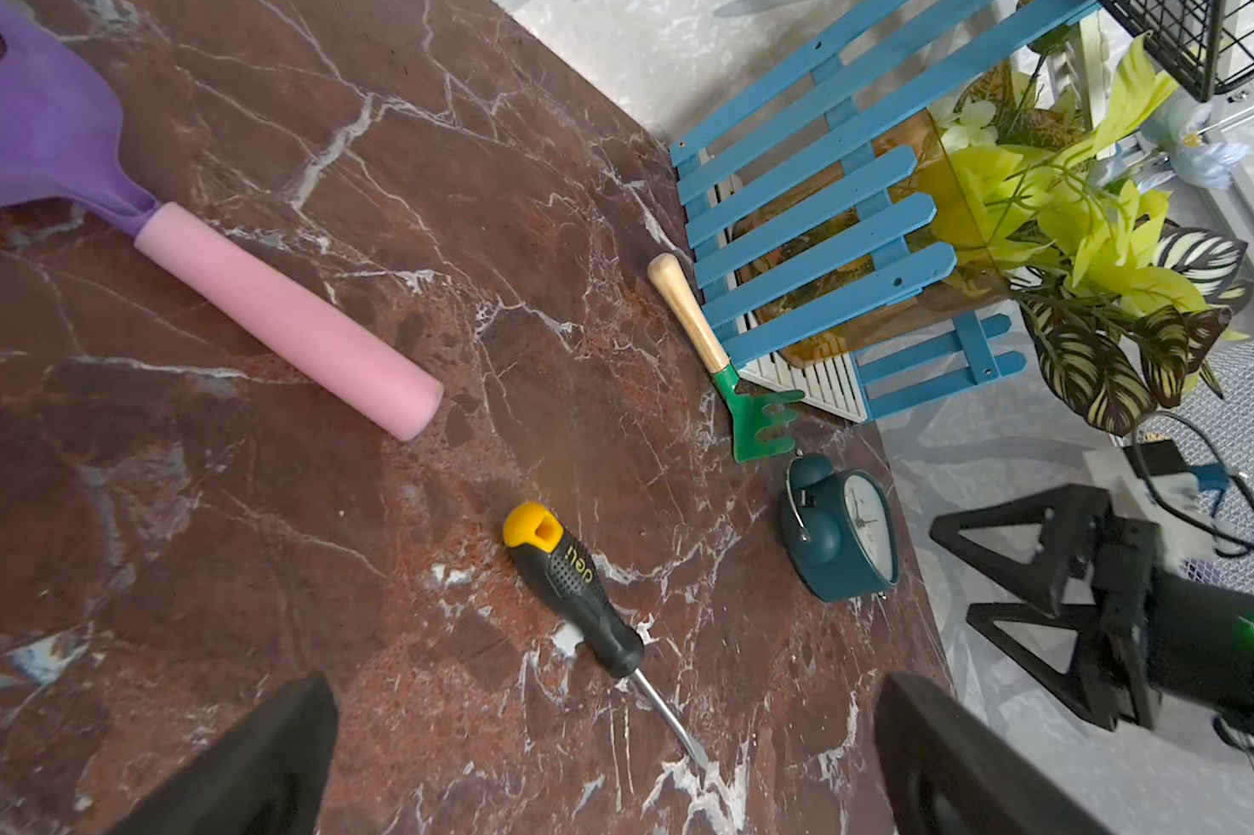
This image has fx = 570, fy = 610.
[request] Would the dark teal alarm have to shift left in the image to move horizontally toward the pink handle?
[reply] yes
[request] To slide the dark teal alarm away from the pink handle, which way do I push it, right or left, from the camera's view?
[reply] right
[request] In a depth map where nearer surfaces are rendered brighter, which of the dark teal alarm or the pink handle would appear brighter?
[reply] the pink handle
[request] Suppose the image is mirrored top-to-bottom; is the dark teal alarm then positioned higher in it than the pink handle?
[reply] yes
